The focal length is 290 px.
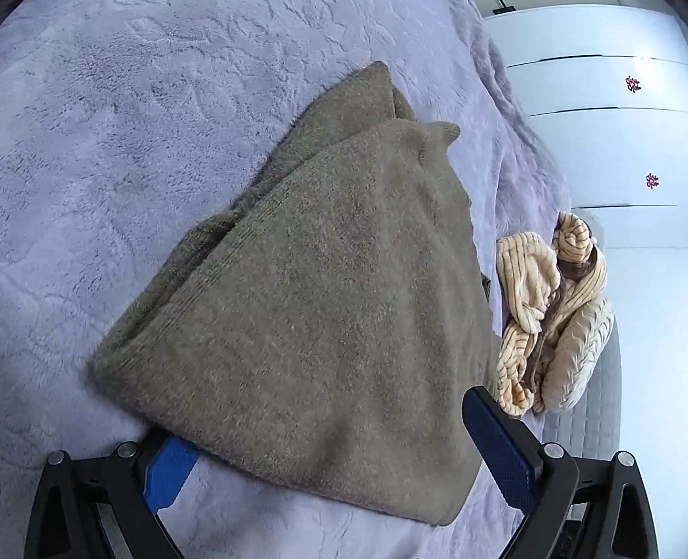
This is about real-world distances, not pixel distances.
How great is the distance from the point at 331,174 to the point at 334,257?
37 mm

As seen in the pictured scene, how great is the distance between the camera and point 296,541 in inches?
4.10

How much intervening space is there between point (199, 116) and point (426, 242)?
153 mm

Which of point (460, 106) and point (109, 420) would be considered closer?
point (109, 420)

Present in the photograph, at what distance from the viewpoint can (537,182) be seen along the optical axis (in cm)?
55.8

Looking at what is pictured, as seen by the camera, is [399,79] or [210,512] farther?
[399,79]

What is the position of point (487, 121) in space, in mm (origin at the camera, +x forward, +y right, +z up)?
(467, 279, 314)

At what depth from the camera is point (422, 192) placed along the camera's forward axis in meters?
0.193

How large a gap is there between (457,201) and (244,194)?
0.668 feet

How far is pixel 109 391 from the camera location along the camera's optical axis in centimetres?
6.1

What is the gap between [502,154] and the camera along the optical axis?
49.7 centimetres

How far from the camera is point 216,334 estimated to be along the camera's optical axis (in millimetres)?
86

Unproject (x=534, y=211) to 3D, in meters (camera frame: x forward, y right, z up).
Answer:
(0.515, 0.399, 0.150)

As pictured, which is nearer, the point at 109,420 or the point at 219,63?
the point at 109,420

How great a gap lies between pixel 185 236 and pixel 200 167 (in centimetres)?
2.7

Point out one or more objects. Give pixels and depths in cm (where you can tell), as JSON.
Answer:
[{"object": "striped beige garment", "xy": [554, 311], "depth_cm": 56.1}, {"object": "folded brown sweater", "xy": [320, 283], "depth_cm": 12.2}, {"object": "lilac bedspread", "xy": [77, 168]}]

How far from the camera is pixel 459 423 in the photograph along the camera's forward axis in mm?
228

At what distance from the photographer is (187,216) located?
3.52 inches
